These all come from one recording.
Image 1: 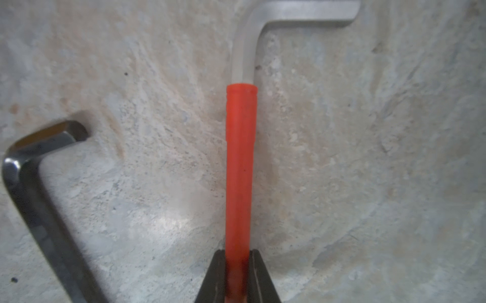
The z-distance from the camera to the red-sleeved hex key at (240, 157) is 82 mm.
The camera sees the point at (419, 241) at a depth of 100 mm.
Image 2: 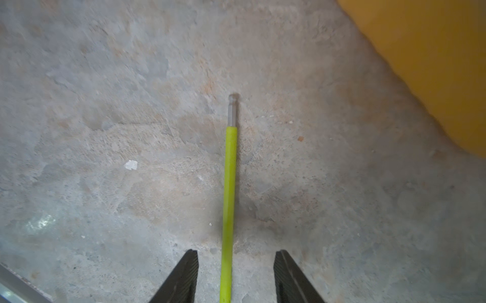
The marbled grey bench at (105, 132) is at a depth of 120 mm.
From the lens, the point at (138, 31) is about 111 mm away.
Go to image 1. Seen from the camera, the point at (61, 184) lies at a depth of 93 mm.
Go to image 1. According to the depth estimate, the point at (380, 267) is 104 mm from the camera.
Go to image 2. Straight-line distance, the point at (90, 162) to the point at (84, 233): 52 mm.
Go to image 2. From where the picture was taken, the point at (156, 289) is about 132 mm away.
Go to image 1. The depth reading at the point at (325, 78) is 83 mm.
